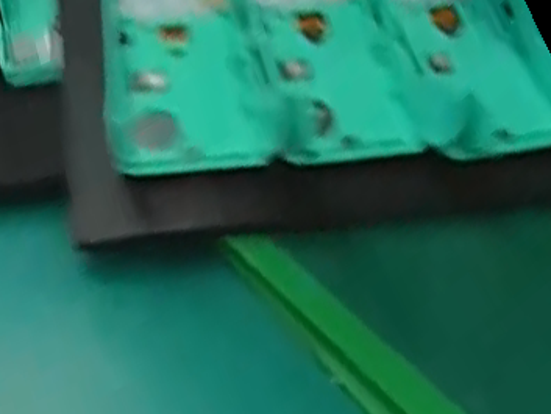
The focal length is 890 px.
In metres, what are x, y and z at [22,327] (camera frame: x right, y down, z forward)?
(-0.139, 0.066, 0.480)

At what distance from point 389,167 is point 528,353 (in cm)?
15.6

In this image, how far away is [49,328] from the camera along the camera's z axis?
47.9 centimetres

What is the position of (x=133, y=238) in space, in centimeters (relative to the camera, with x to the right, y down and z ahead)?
(-7.1, 1.6, 44.2)

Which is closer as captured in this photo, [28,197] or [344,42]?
[28,197]

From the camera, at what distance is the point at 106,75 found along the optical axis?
1.482ft

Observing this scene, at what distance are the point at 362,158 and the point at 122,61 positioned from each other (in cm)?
14.0

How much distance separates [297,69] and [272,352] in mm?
153

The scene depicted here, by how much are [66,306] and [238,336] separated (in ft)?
0.31

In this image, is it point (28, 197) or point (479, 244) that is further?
point (479, 244)

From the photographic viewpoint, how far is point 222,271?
458 millimetres

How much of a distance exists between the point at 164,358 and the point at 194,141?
4.79 inches

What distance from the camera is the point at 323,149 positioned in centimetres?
44.6

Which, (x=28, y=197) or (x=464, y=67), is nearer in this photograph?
(x=28, y=197)

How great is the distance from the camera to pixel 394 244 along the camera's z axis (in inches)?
18.73

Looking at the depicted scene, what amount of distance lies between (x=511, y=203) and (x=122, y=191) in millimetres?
210

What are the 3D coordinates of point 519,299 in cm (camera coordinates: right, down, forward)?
(13.6, 5.2, 52.3)

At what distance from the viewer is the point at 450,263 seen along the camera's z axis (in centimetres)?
49.7

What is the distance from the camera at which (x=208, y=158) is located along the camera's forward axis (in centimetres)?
44.7

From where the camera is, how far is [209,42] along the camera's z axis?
1.604ft

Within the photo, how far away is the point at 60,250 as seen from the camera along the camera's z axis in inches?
18.47
